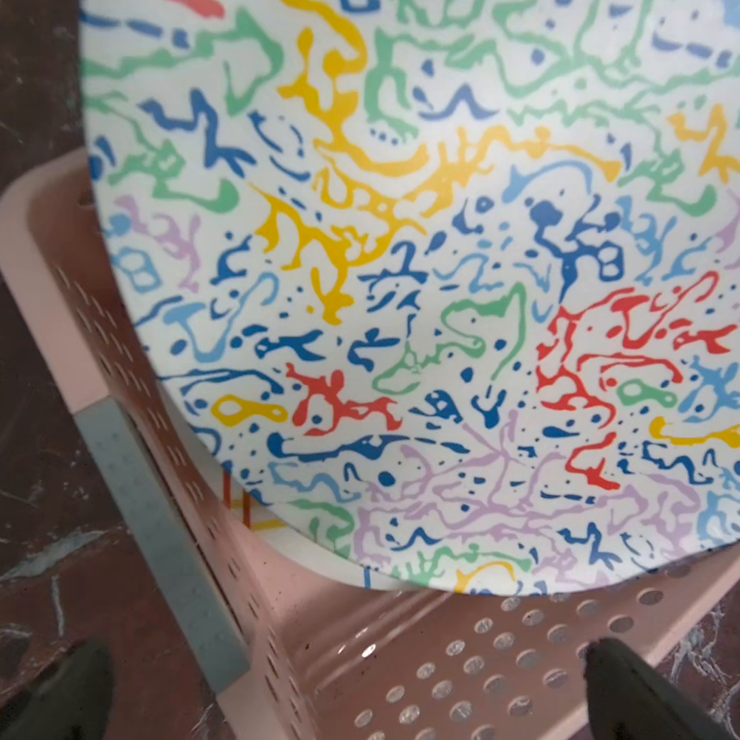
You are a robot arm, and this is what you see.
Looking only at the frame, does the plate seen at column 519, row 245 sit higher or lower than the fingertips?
The plate seen at column 519, row 245 is higher in the frame.
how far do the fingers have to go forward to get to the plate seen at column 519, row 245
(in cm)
7.2 centimeters ahead.
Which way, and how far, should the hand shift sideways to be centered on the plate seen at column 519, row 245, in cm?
Maybe 4.7 centimeters right.
